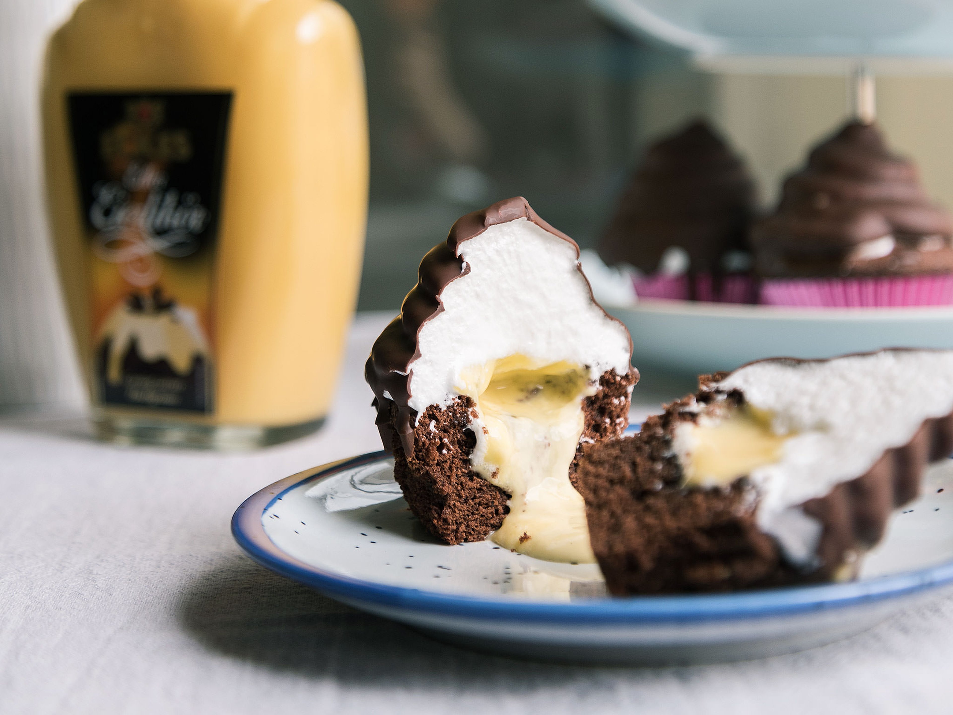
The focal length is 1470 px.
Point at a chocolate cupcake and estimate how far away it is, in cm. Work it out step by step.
Location: (499, 386)
Opposite edges: (499, 543), (502, 203)
Size in the image = sqrt((502 - 499)^2 + (543 - 203)^2) = 340 px
Real size: about 7.0 cm
Distance = focal length * real size / size in the image = 1470 * 7.0 / 340 = 30.3 cm
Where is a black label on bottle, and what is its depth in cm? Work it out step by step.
Location: (150, 241)
Opposite edges: (147, 92), (155, 407)
Size in the image = sqrt((155 - 147)^2 + (407 - 92)^2) = 315 px
Real size: about 8.3 cm
Distance = focal length * real size / size in the image = 1470 * 8.3 / 315 = 38.7 cm
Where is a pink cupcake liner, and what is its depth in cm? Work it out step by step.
Location: (701, 288)
Opposite edges: (635, 286), (757, 290)
Size in the image = sqrt((757 - 635)^2 + (290 - 286)^2) = 122 px
Real size: about 4.3 cm
Distance = focal length * real size / size in the image = 1470 * 4.3 / 122 = 51.8 cm
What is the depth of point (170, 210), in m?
0.383
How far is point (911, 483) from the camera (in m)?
0.244
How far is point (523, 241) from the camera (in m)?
0.301
